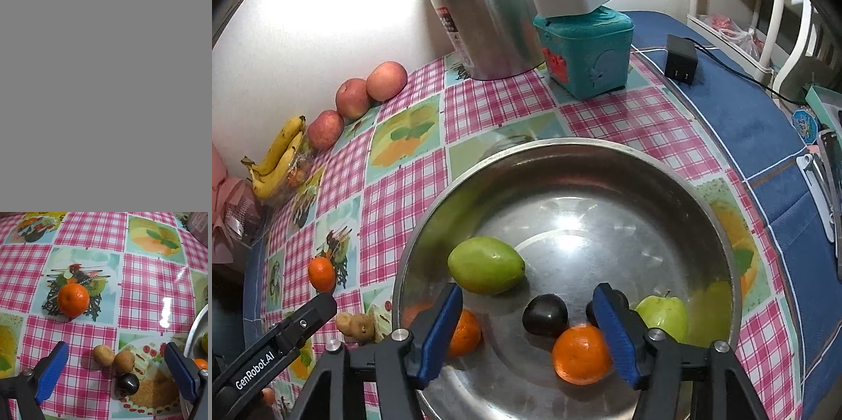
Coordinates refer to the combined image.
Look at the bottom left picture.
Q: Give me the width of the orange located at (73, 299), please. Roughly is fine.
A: The orange located at (73, 299): about 4 centimetres.
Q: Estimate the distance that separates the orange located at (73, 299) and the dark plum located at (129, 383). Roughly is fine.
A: It comes to 11 centimetres.
